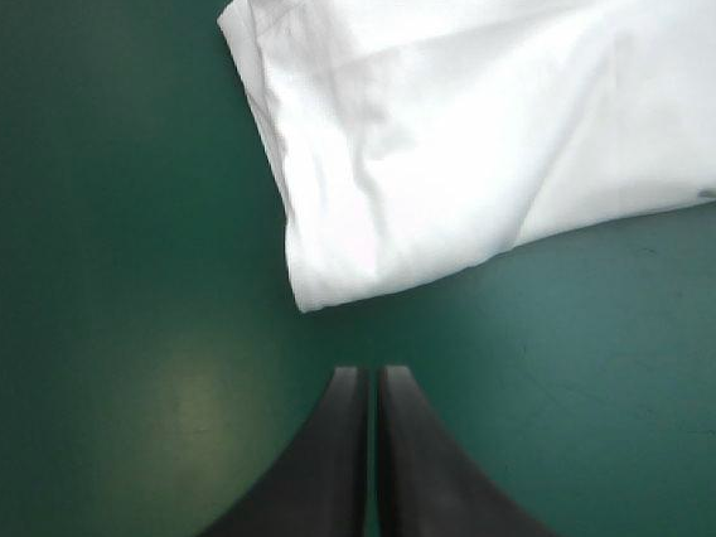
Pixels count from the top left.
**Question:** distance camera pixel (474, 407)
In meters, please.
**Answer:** Around 0.308 meters.

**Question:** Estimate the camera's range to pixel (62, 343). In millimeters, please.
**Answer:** About 336 millimeters.

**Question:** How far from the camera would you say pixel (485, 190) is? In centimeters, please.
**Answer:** Roughly 30.2 centimeters.

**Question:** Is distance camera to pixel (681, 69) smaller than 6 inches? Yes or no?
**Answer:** No.

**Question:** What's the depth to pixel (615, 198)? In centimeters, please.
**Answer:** 30.1 centimeters.

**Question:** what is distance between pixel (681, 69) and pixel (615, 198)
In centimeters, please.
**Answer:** Close to 7.0 centimeters.

